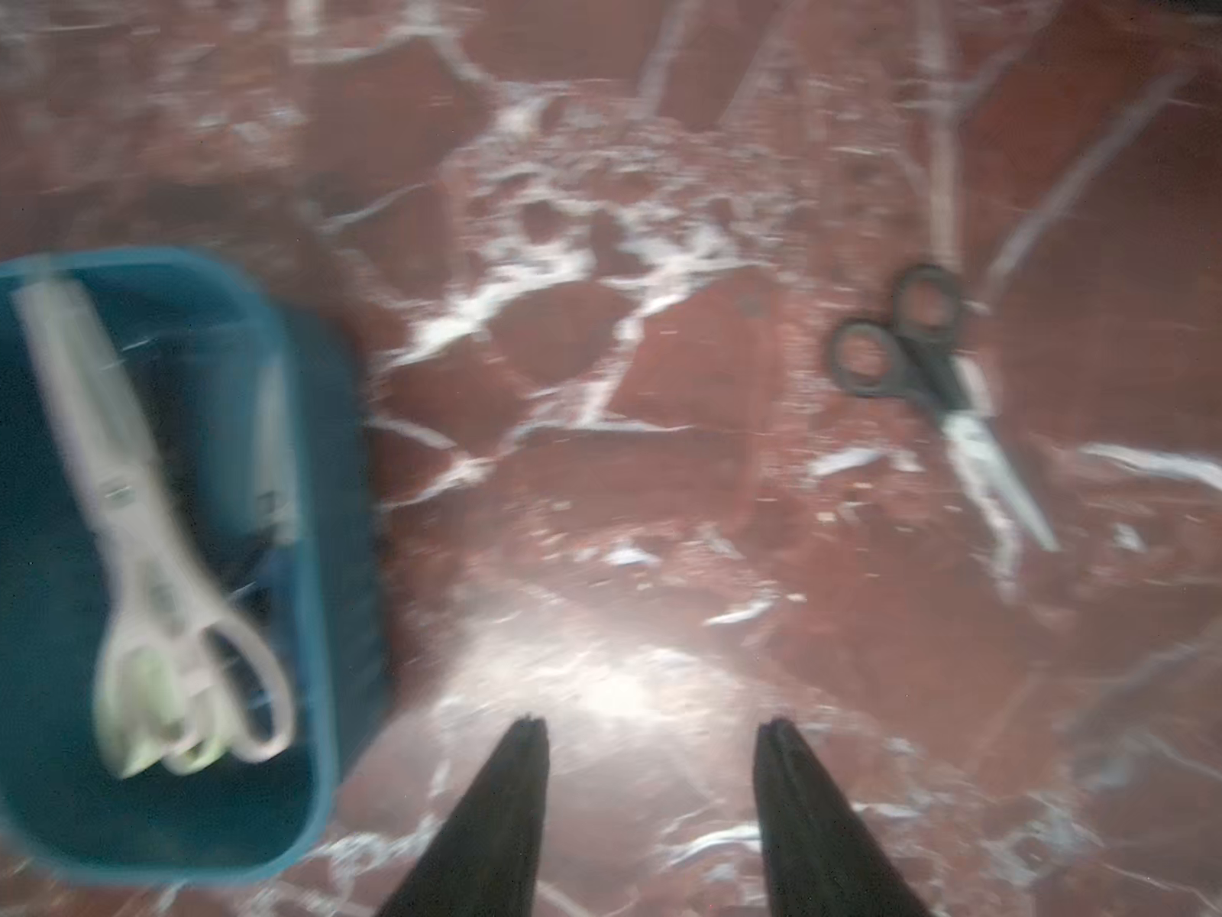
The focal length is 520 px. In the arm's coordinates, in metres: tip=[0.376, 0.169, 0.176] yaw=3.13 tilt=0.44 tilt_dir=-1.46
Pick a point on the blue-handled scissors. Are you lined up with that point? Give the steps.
Blue-handled scissors: at (917, 377)
Spot straight below the gripper: (669, 550)
Error right in the image ≈ 0.112 m
Error up in the image ≈ 0.078 m
Image right, in the arm's axes = (cos(yaw), sin(yaw)) = (cos(3.13), sin(3.13)) = (-1.000, 0.012)
Image up, in the arm's axes = (-sin(yaw), cos(yaw)) = (-0.012, -1.000)
Move = error right * image right + error up * image up = 0.112 * (-1.000, 0.012) + 0.078 * (-0.012, -1.000) = (-0.113, -0.077) m
New position = tip + move = (0.376, 0.169) + (-0.113, -0.077) = (0.263, 0.092) m
Length of the move = sqrt((-0.113)^2 + (-0.077)^2) = 0.137 m
Lined up (within 0.02 m)? 0.137 >= 0.02, so no
